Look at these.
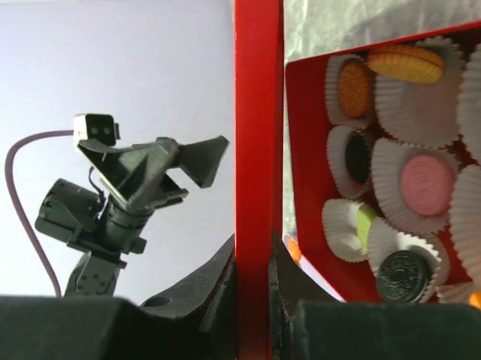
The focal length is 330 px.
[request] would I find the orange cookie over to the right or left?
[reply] right
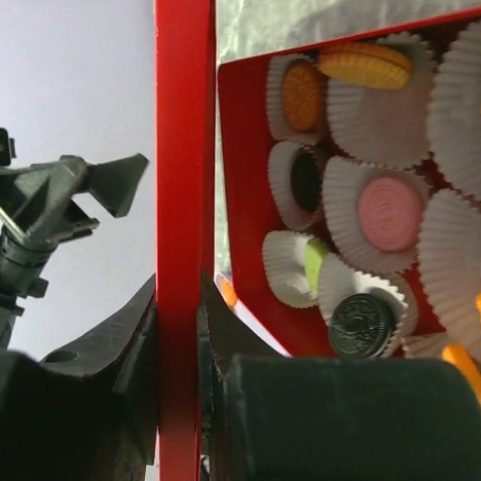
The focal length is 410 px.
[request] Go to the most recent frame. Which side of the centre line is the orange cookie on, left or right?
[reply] right
